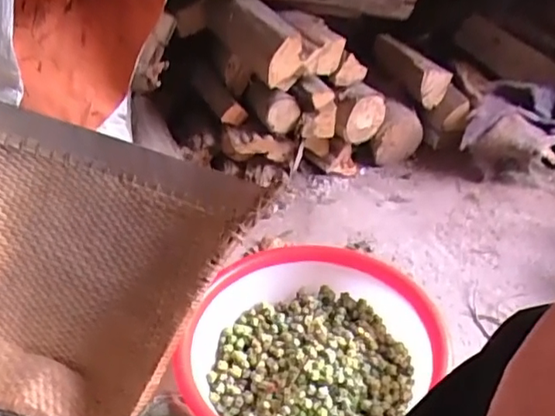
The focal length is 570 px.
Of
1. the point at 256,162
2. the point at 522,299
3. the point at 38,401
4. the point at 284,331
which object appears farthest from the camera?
the point at 256,162

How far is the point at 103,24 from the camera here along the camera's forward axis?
91.2 cm

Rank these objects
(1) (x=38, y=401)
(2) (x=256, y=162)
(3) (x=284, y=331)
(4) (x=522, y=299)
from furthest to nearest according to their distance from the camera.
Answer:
(2) (x=256, y=162), (4) (x=522, y=299), (3) (x=284, y=331), (1) (x=38, y=401)

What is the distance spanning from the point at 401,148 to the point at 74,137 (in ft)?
2.240

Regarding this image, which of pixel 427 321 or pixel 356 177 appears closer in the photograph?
pixel 427 321

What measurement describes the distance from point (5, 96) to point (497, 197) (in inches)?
35.87

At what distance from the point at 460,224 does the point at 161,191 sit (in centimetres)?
58.9

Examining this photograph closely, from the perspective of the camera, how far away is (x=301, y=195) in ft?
4.023

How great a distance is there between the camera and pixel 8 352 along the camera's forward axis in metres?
0.862

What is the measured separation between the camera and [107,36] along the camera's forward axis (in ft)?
3.063

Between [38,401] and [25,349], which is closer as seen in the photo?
[38,401]

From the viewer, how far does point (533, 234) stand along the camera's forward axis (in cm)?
108.4

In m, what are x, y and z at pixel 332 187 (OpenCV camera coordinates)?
(0.114, -0.044, 1.217)

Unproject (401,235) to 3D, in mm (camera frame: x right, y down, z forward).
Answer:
(232, 52, 1093)

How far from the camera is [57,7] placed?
0.865 meters

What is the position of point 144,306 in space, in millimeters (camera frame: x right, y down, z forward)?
(-199, 148, 847)

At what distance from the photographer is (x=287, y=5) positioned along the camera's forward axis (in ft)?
3.898

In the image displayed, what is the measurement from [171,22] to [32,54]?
322mm

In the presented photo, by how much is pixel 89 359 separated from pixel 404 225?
62.0 cm

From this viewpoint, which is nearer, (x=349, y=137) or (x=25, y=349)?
(x=25, y=349)

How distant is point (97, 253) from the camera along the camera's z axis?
862 mm

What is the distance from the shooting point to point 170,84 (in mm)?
1216

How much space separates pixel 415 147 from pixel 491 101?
178mm
